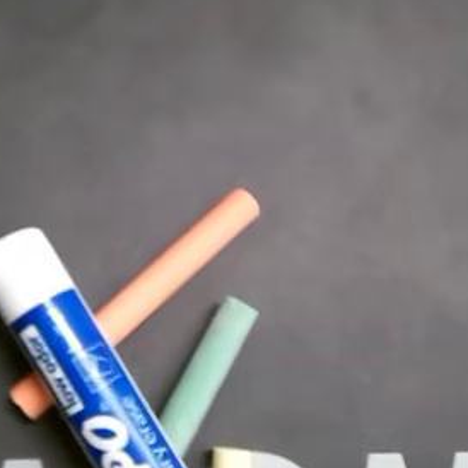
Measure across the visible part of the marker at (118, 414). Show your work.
Real size ≈ 1.7 cm
Edge pixels: (77, 440), (144, 399)
Apparent size = √((144 − 77)² + (440 − 399)²) = 79 px
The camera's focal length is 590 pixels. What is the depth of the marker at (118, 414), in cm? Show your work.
Distance from the camera = focal length × real size ÷ apparent size = 590 × 1.7 ÷ 79 = 12.7 cm
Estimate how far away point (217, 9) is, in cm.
17.6
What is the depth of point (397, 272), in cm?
16.7
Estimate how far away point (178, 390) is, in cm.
15.0
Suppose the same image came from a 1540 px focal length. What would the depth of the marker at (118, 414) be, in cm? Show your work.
Distance from the camera = focal length × real size ÷ apparent size = 1540 × 1.7 ÷ 79 = 33.1 cm
